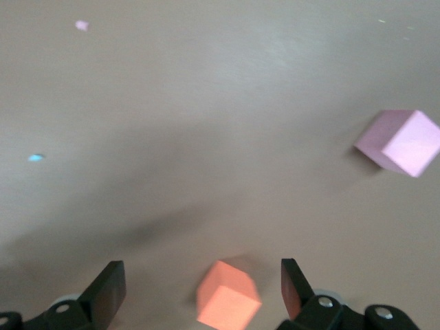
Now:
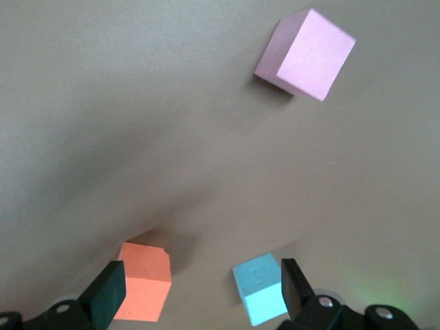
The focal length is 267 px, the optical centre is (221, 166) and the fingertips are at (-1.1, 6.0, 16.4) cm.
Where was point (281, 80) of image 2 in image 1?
[384, 155]
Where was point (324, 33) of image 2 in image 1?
[425, 127]
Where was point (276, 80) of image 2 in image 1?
[377, 155]
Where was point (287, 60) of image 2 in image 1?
[392, 141]
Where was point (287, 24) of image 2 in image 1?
[390, 115]
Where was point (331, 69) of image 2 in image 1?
[425, 154]
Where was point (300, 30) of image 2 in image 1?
[406, 122]
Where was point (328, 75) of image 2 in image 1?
[421, 158]
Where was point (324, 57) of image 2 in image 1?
[421, 145]
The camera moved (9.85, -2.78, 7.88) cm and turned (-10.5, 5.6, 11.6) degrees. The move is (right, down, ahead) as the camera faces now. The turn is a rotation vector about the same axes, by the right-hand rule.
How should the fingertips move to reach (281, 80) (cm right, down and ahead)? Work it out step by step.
Match in image 1: (384, 155)
Lens distortion: small
Corrected for the turn = (384, 155) rotated by (10.5, -5.6, -11.6) degrees = (345, 77)
Shift in x = 345 - 281 = 64 px
Pixels from centre = 345 - 221 = 124 px
Depth = (focal length * move right - pixels from centre * move ahead) / shift = (267 * 9.85 - 124 * 7.88) / 64 = (2629.95 - 977.12) / 64 = 1652.83 / 64 = 25.8 cm
Right of the camera = (x - centre x) * depth / focal length = (281 - 221) * 25.8 / 267 = 5.8 cm
Down from the camera = (y - centre y) * depth / focal length = (80 - 166) * 25.8 / 267 = -8.3 cm
From the fingertips = (right, down, depth) - fingertips = (5.8, -8.3, 25.8) - (-1.1, 6.0, 16.4) = (6.9, -14.3, 9.4) cm
Would the fingertips close on that exact spot? no
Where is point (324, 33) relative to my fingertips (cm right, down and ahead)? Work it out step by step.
Match in image 1: (425, 127)
Lens distortion: small
Corrected for the turn = (425, 127) rotated by (10.5, -5.6, -11.6) degrees = (380, 42)
Shift in x = 380 - 324 = 56 px
Pixels from centre = 380 - 221 = 159 px
Depth = (focal length * move right - pixels from centre * move ahead) / shift = (267 * 9.85 - 159 * 7.88) / 56 = (2629.95 - 1252.92) / 56 = 1377.03 / 56 = 24.6 cm
Right of the camera ~ 9.6 cm
Down from the camera ~ -12.4 cm
From the fingertips = (right, down, depth) - fingertips = (9.6, -12.4, 24.6) - (-1.1, 6.0, 16.4) = (10.7, -18.4, 8.2) cm
Would the fingertips close on that exact spot? no
